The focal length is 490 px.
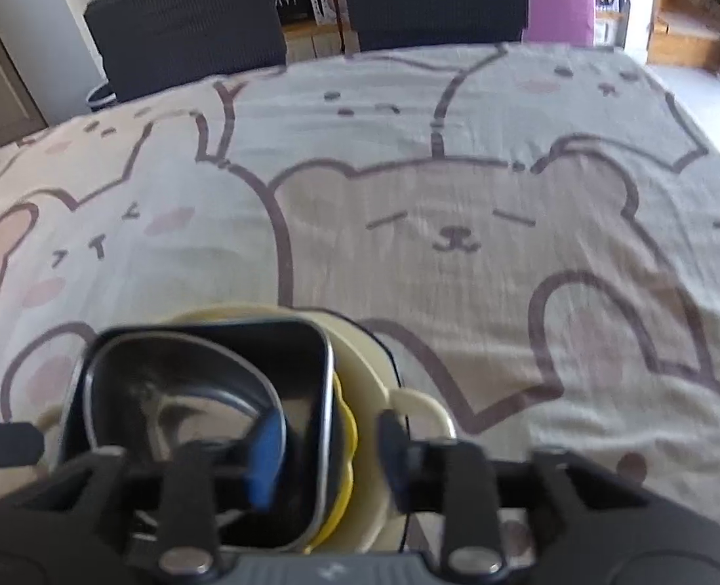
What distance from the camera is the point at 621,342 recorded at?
29.5 centimetres

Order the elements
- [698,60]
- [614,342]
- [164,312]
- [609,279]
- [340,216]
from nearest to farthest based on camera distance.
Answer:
[614,342] → [609,279] → [164,312] → [340,216] → [698,60]

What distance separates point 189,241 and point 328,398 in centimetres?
27.6

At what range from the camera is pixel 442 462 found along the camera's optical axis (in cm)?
8.8

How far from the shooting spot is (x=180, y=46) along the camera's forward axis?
34.06 inches

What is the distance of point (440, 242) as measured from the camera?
0.37 m

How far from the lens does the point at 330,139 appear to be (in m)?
0.47

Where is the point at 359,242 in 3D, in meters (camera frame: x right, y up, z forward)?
(0.000, 0.039, 0.378)

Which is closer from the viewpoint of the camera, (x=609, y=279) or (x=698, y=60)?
(x=609, y=279)

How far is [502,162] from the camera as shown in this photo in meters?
0.41

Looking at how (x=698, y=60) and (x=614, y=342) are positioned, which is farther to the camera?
(x=698, y=60)

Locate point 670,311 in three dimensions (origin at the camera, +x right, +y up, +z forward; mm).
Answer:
(225, -12, 301)

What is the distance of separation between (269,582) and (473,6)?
3.531ft

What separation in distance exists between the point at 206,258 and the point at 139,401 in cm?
20.6

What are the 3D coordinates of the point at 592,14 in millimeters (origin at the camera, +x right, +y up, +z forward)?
(937, 1105, 1549)

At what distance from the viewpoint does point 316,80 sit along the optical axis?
1.793 feet

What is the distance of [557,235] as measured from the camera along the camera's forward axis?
0.36 metres

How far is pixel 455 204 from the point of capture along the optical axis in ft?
1.28

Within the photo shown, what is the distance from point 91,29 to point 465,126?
2.669 ft

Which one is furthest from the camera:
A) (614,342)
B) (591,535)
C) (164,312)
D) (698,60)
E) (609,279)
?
(698,60)

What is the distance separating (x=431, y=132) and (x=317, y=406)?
0.34m

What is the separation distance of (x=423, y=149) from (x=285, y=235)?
0.509 feet

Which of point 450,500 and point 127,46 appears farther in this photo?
point 127,46
